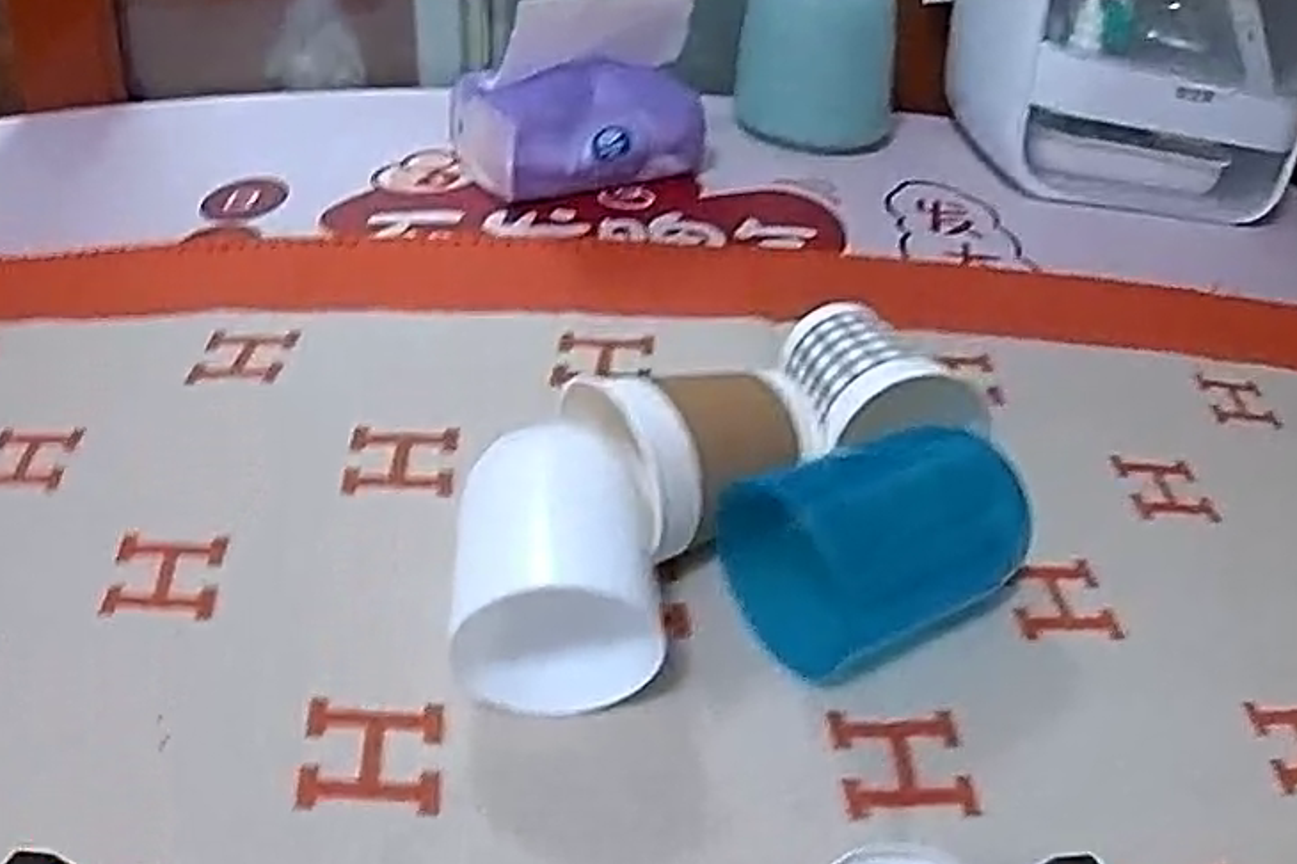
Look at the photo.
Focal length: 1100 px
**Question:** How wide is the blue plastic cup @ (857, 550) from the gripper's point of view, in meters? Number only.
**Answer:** 0.072

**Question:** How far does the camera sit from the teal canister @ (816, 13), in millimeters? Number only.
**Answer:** 629

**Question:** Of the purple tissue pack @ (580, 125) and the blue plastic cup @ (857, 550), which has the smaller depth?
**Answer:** blue plastic cup

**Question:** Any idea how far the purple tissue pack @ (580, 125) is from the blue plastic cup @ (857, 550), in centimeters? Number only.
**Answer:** 38.2

